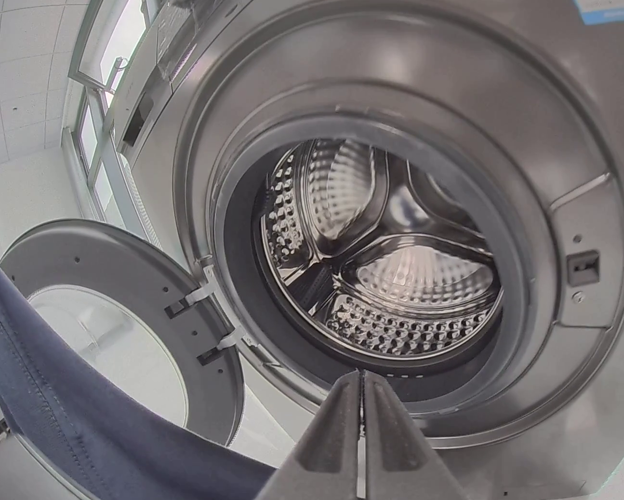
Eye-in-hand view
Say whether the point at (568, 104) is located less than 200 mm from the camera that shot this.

Yes.

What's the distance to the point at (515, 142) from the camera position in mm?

From the viewpoint of this photo, the point at (515, 142) is 97 mm away.

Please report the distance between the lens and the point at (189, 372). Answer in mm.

In this image, the depth of the point at (189, 372) is roughly 311 mm.

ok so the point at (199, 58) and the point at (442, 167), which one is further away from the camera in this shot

Of the point at (199, 58) and the point at (442, 167), the one with the larger depth is the point at (199, 58).

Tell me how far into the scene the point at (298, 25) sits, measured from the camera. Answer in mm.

The point at (298, 25) is at a depth of 130 mm.

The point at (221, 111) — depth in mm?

Seen from the camera, the point at (221, 111) lies at a depth of 202 mm.

